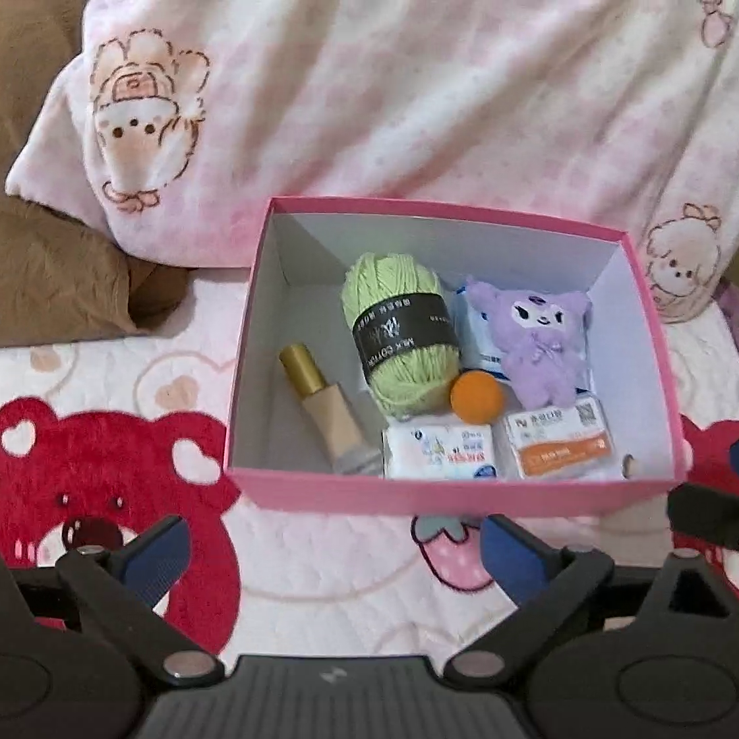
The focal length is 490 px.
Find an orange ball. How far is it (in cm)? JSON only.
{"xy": [477, 397], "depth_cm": 33.4}
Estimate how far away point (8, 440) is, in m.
0.37
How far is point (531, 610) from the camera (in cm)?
7.3
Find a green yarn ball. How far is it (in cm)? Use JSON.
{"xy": [411, 382], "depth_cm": 32.7}
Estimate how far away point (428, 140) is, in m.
0.31
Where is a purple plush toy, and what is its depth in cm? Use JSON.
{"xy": [540, 331], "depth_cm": 34.0}
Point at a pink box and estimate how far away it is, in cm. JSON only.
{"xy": [312, 239], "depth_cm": 36.7}
